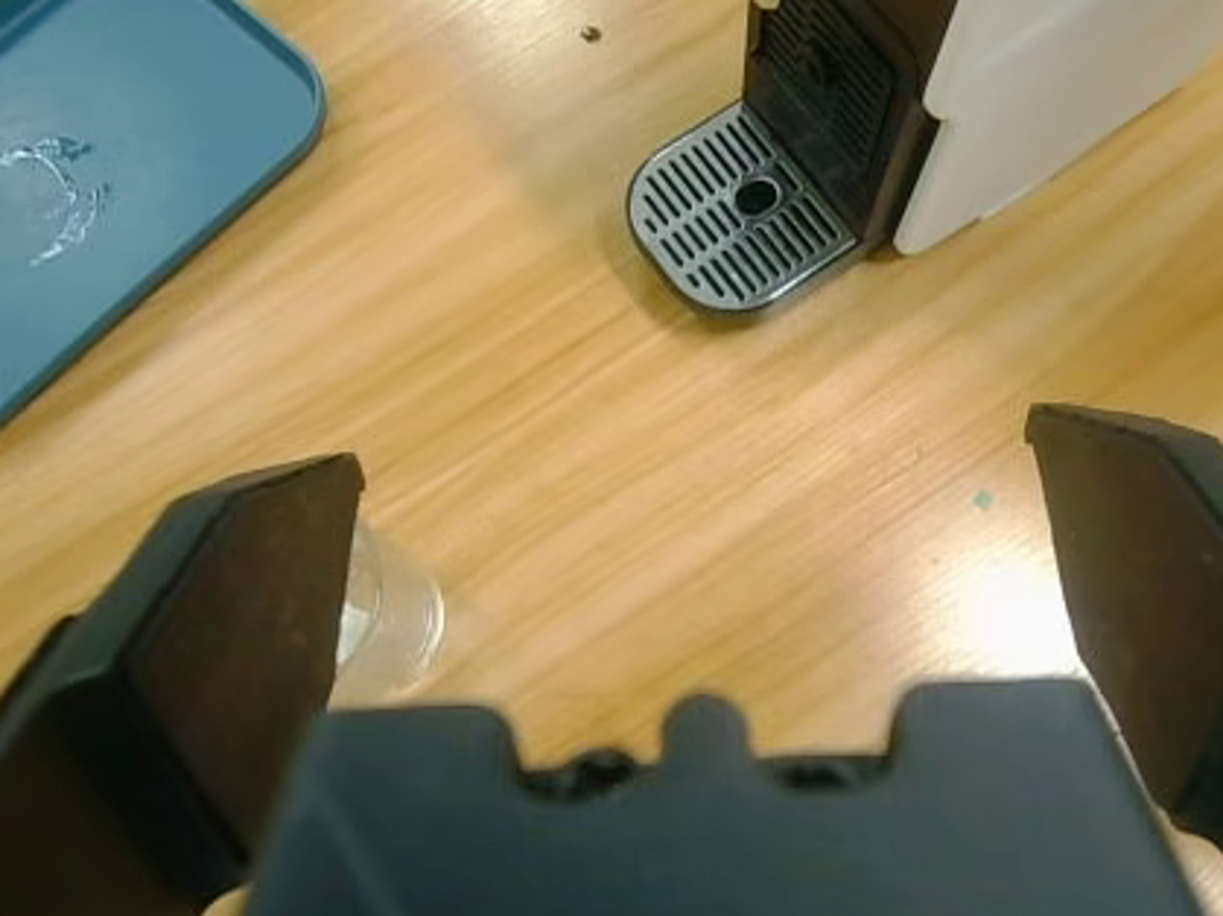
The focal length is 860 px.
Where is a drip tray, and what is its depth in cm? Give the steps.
Pixel: (728, 214)
Opposite edges: (669, 147), (790, 292)
Apparent size = √((790 − 669)² + (292 − 147)²) = 189 px
Physical size ≈ 8.2 cm
Distance = focal length × physical size ÷ apparent size = 860 × 8.2 ÷ 189 = 37.3 cm
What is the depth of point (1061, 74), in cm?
30.2
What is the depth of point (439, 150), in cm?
39.1
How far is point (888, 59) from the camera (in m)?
0.28
